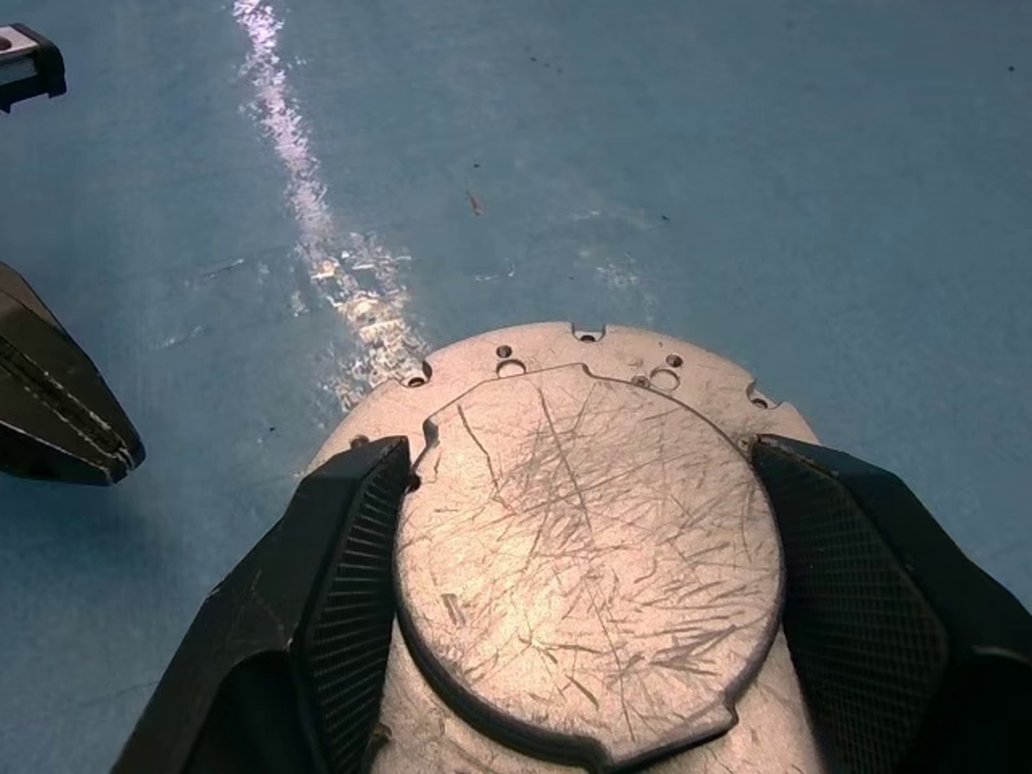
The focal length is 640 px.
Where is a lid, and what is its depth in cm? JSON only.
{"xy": [589, 549], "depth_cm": 8.8}
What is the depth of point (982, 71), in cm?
24.1
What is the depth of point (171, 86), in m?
0.22
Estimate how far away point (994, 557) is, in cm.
13.6
